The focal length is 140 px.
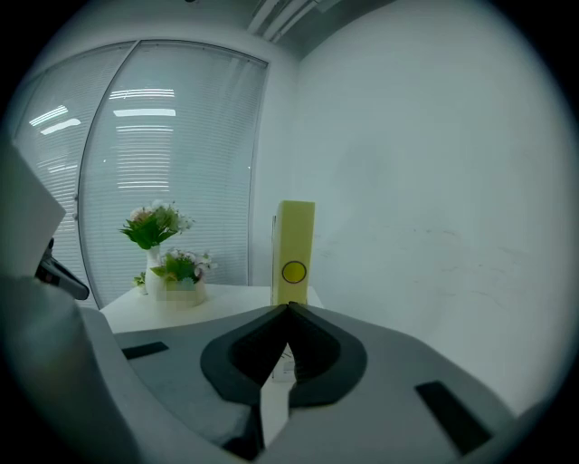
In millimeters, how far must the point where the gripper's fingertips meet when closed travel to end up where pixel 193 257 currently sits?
423

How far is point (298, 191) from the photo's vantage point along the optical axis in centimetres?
90.5

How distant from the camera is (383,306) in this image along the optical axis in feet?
1.461

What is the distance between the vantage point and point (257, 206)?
2.905 feet

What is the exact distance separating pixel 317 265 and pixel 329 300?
19.8cm

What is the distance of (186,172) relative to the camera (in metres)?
0.663

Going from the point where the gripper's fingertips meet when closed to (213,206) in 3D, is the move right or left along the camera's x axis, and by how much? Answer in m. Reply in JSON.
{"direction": "left", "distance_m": 0.459}

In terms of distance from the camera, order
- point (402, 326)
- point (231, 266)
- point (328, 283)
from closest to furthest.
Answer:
point (402, 326) → point (328, 283) → point (231, 266)

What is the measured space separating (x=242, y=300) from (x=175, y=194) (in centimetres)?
70.9

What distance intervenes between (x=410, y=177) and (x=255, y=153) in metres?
0.884

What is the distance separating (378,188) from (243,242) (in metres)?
0.815

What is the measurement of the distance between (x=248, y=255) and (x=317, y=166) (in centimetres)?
72.2

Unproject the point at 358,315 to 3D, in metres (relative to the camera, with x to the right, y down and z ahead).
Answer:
(0.309, 0.384, 0.521)

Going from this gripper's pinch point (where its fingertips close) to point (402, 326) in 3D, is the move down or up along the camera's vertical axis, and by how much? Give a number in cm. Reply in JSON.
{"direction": "down", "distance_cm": 31.4}

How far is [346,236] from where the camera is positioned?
0.598m

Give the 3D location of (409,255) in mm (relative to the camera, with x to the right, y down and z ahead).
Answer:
(417, 85, 386)

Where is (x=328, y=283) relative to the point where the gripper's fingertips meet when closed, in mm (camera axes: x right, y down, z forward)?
(209, 220, 567)

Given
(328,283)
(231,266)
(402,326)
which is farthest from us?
(231,266)

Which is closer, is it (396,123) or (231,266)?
(396,123)

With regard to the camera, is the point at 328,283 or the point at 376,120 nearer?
the point at 376,120

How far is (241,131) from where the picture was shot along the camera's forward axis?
0.791 metres

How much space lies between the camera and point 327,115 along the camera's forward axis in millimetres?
675

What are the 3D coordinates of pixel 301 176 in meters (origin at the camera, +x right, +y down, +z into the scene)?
(0.077, -0.365, 0.876)

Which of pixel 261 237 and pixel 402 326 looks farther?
pixel 261 237

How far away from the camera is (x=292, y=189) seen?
3.132ft

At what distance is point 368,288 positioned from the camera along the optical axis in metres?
0.503

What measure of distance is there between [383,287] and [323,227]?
399mm
